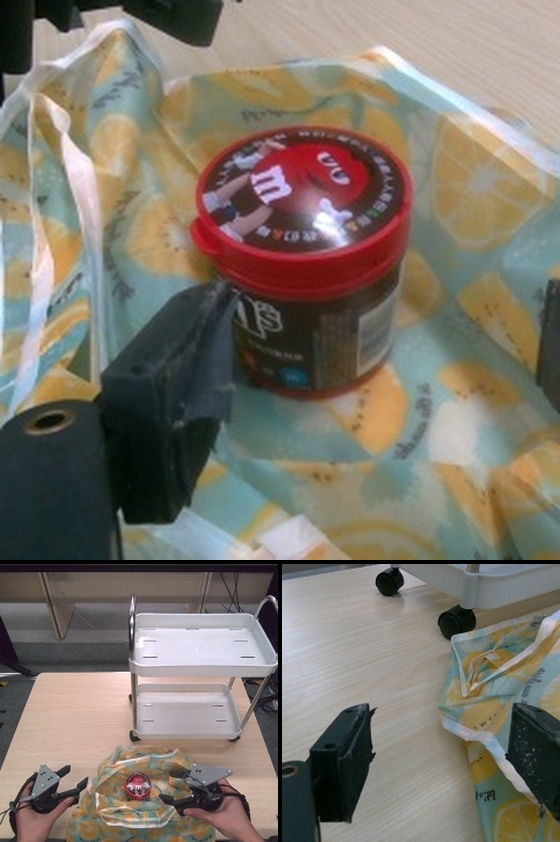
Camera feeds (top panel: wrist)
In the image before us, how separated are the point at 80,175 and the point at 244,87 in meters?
0.085

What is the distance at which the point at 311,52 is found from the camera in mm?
382

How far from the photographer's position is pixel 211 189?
0.153 m

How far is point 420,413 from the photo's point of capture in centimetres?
17.1

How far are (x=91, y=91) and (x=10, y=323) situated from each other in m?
0.086

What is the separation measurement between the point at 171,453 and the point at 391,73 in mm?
152

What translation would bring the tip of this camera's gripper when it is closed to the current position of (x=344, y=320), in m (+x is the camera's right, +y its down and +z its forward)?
(-0.003, 0.006, 0.041)

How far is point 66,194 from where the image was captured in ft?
0.566

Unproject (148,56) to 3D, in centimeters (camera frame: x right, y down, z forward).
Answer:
(-5.3, -9.1, 21.4)

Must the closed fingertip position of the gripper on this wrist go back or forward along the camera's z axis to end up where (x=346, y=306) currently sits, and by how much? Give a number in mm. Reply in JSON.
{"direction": "forward", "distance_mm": 37}

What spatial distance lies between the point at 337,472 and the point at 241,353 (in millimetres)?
53

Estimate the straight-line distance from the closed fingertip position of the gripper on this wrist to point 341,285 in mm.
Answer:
31

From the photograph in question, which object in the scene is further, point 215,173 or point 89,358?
point 215,173

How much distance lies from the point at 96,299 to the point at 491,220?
0.127m

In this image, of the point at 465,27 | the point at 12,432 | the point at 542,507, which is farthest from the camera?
the point at 465,27

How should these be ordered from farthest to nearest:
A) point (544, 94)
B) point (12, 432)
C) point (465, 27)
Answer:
point (465, 27) → point (544, 94) → point (12, 432)

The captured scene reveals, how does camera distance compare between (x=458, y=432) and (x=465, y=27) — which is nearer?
(x=458, y=432)

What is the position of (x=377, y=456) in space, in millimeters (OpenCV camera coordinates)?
(32, 58, 164)

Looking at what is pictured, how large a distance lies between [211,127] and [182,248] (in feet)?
0.334

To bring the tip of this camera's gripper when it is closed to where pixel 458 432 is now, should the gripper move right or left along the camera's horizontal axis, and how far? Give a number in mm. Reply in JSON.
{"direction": "right", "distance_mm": 37}

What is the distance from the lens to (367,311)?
15.3 cm

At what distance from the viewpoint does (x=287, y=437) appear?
173mm

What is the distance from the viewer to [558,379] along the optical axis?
0.089 meters

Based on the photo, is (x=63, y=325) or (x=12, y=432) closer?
(x=12, y=432)

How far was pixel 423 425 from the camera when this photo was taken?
167mm

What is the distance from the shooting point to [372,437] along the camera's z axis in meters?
0.168

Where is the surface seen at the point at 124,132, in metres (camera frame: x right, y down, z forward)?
(-0.051, -0.050, 0.178)
